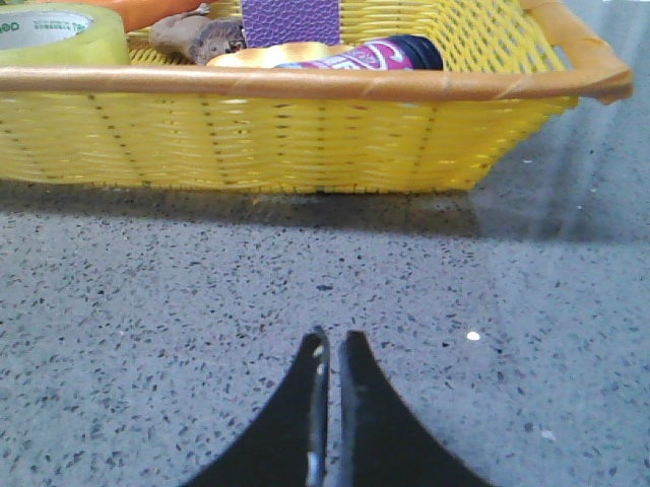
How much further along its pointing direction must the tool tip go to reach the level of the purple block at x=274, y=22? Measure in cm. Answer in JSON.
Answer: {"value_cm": 23.1}
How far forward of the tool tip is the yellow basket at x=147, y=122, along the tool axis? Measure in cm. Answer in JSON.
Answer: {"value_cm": 9.3}
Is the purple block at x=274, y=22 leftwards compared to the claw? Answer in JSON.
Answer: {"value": true}
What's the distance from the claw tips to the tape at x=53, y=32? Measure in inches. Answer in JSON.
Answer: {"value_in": 11.8}
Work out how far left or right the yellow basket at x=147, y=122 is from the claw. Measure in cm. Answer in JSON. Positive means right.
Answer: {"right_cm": -6.7}
